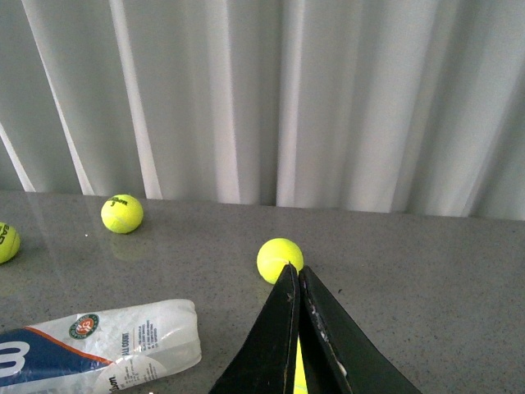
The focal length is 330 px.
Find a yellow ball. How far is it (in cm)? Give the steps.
Location: (120, 213)
Edges: (122, 194), (122, 233)
Span in the image = 233 - 194 = 39 px
True span ~ 6.7 cm
Distance = focal length * true span / span in the image = 330 * 6.7 / 39 = 56.7 cm
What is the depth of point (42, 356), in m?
0.298
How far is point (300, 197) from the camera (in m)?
0.666
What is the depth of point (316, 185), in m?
0.663
